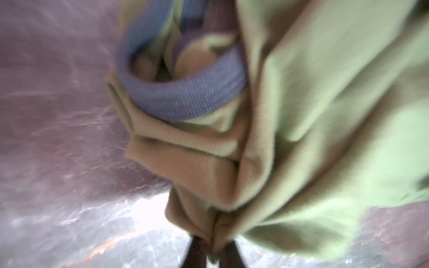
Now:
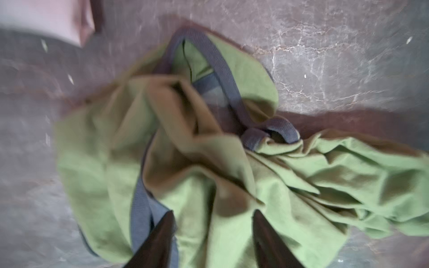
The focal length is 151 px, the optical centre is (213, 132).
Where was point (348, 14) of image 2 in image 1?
out of view
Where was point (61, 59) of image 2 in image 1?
out of view
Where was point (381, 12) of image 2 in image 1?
out of view
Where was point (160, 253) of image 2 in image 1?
on the gripper
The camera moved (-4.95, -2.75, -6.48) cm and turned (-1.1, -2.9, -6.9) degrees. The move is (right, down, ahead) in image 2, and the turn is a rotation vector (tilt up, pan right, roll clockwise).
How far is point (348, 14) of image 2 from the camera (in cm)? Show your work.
In image 1: out of view, so can't triangulate
Depth ≈ 18.4 cm
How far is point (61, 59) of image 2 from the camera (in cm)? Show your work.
In image 1: out of view, so can't triangulate
Depth ≈ 13.2 cm
